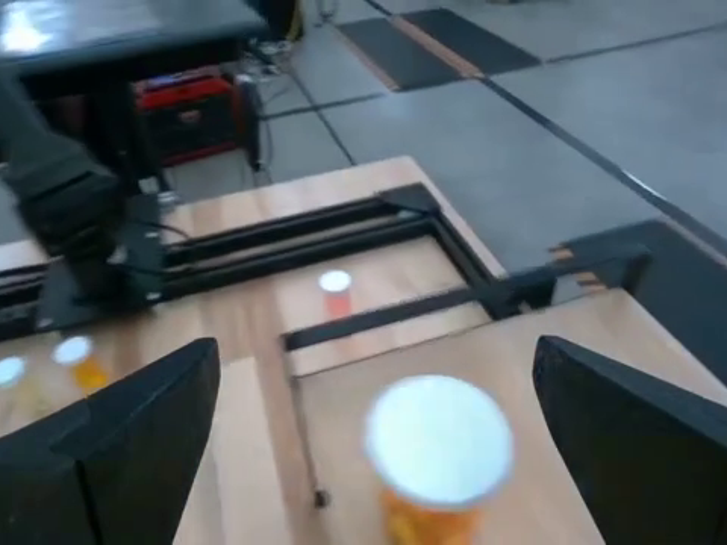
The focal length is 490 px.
(1) Depth check: is the spot at <655, 59> in front of the spot at <323, 191> from the camera's point of view?
Solution: No.
(2) Depth check: is the spot at <655, 35> in front of the spot at <698, 102> from the camera's point of view?
Solution: No.
(3) Depth check: is the spot at <679, 320> in front of the spot at <3, 286> from the camera's point of view?
Solution: No.
(4) What depth would a depth sensor at the camera report for the spot at <465, 280> in m?
Solution: 0.51
